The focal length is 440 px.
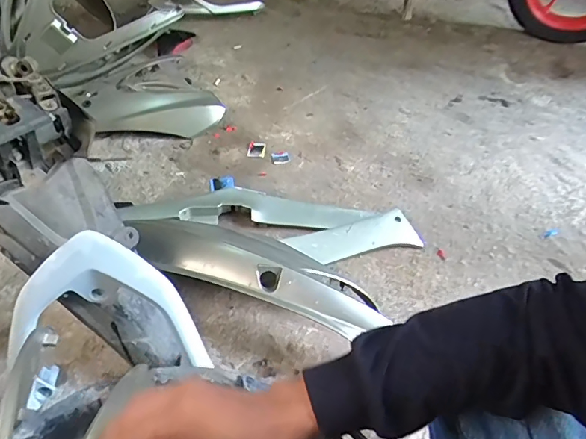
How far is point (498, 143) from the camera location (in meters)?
1.340

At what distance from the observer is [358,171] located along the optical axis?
117.7 cm

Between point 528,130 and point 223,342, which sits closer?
point 223,342

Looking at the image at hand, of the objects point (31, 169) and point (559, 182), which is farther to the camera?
point (559, 182)

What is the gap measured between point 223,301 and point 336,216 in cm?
33.0

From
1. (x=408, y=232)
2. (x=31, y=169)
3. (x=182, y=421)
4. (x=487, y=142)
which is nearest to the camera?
(x=182, y=421)

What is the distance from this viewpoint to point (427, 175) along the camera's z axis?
3.916ft

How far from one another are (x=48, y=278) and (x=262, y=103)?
0.958 meters

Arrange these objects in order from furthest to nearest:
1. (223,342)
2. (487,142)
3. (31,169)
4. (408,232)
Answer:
(487,142)
(408,232)
(223,342)
(31,169)

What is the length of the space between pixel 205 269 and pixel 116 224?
0.177 m

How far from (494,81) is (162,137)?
114.9 cm

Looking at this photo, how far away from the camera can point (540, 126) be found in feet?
4.676

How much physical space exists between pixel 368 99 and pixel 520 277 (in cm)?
69.8

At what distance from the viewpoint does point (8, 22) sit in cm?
120.6

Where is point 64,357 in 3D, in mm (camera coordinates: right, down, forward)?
(-405, 245, 770)

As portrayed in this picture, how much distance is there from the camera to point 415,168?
1.209 metres

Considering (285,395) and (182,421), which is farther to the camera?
(285,395)

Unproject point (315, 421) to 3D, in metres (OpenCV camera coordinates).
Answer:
(0.018, 0.160, 0.351)

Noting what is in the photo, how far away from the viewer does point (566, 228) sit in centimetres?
109.8

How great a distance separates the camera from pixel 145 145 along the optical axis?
120.2 centimetres

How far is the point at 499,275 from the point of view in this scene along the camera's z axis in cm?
98.5

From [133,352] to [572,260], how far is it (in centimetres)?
96.1

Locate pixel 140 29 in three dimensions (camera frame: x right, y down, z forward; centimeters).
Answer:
(-43.0, -53.8, 123.6)
